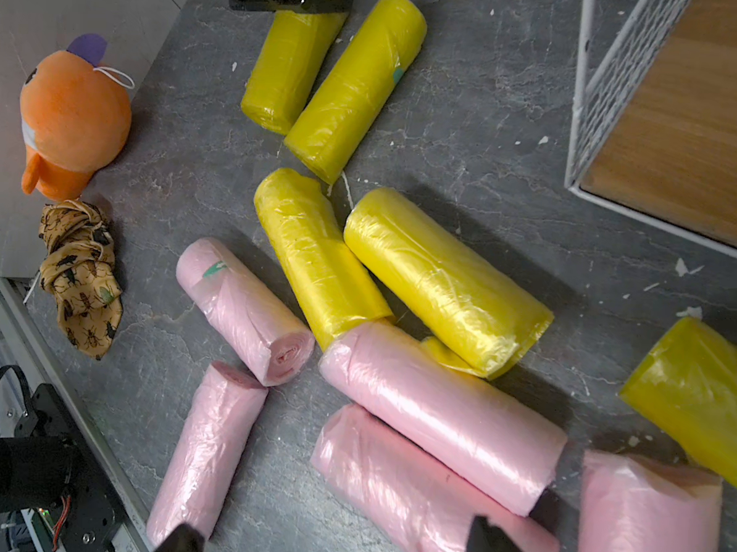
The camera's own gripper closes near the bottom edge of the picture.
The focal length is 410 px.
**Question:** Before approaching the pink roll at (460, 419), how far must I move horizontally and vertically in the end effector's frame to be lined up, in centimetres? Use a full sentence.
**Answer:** It's 6.2 centimetres right and 6.3 centimetres down in the gripper's frame.

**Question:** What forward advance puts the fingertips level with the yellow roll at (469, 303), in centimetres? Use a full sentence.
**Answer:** In the pointing direction, the distance still to close between the jaws and the yellow roll at (469, 303) is 14.8 centimetres.

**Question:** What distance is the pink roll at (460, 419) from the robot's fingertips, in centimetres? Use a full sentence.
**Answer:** Right now, the pink roll at (460, 419) is 14.4 centimetres from the gripper tips.

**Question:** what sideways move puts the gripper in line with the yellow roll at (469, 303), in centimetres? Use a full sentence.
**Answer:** To line the gripper up with the yellow roll at (469, 303), it needs to move 7.0 centimetres right.

